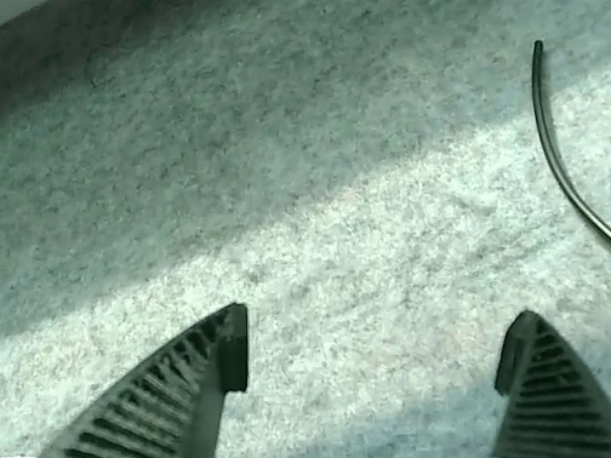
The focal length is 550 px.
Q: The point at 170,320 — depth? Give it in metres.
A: It's roughly 0.21 metres from the lens.
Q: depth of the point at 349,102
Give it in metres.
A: The depth is 0.23 metres.
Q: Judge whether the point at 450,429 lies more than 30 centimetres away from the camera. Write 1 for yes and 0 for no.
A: 0
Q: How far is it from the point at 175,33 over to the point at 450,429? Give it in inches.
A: I get 9 inches.
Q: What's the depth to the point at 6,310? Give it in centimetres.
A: Roughly 24 centimetres from the viewpoint.
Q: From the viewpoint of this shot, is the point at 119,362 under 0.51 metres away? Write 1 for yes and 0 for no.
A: 1
